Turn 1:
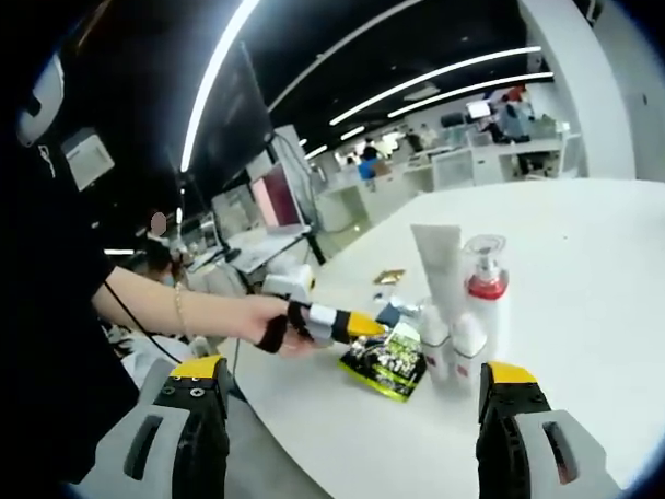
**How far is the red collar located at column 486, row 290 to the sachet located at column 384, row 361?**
19.4 centimetres or so.

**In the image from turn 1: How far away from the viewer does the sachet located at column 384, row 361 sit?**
That's 30.5 centimetres.

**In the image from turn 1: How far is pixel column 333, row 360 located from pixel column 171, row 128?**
That's roughly 366.7 centimetres.

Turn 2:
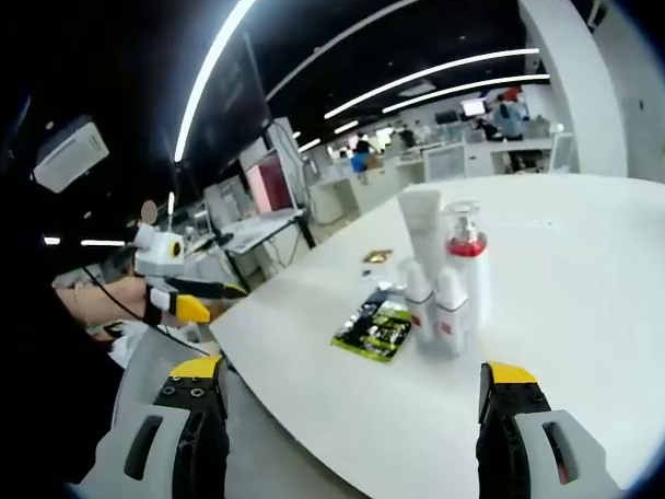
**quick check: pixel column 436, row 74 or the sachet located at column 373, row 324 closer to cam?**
Going with the sachet located at column 373, row 324.

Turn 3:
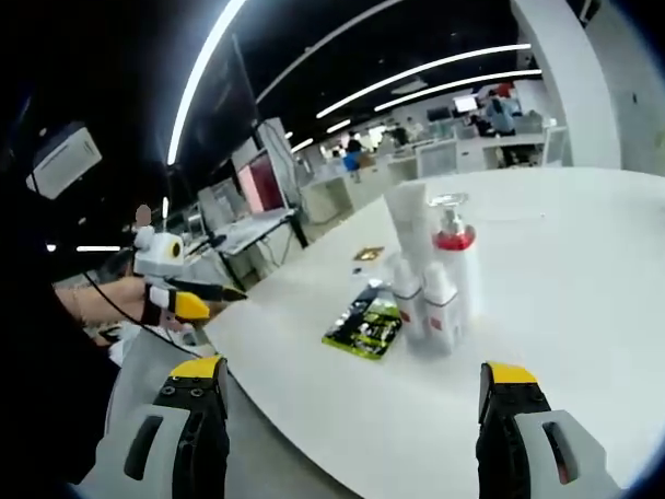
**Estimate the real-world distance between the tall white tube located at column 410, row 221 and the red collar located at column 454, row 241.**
That's roughly 5.3 centimetres.

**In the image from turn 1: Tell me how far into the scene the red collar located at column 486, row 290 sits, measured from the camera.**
That's 17.5 centimetres.

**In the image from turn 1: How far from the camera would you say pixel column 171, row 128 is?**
Its depth is about 238.8 centimetres.

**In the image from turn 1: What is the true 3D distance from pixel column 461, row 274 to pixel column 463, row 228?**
48.6 centimetres or so.

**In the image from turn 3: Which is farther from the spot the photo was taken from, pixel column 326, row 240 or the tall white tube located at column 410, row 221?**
Pixel column 326, row 240.

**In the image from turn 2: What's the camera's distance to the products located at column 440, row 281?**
Maybe 20.3 centimetres.

